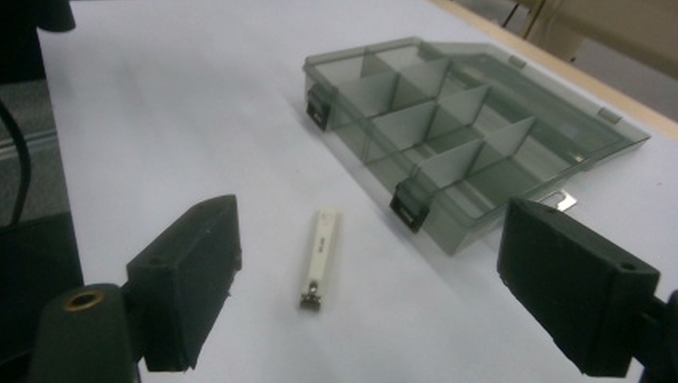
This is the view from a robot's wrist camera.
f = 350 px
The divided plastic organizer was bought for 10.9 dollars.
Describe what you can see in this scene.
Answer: A translucent grey-green organizer with several compartments sits on a white surface, near a slim pale object with a metal end. Two dark gripper fingers reach in from the left and right. Part of a dark cable shows at the left edge, and tan furniture is blurred in the upper right.
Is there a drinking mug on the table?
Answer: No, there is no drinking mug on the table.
Give me the depth of the box seen at column 446, row 135. Give it in centimetres. Format: JSON
Answer: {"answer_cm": 27.1}
From this vantage point, how far off is point column 310, row 284 (centimetres)? Format: JSON
Answer: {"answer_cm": 18.6}
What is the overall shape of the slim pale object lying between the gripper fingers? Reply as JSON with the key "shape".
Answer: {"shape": "long narrow bar"}
How much more remote from the camera is point column 661, row 44 than point column 484, row 66 (centimetres)? Format: JSON
Answer: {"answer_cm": 84.4}
Based on this photo, what's the distance between point column 337, row 265 and point column 484, row 66 (centimetres)? Format: JSON
Answer: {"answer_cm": 31.8}
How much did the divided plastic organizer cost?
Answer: The divided plastic organizer cost 10.9 dollars.
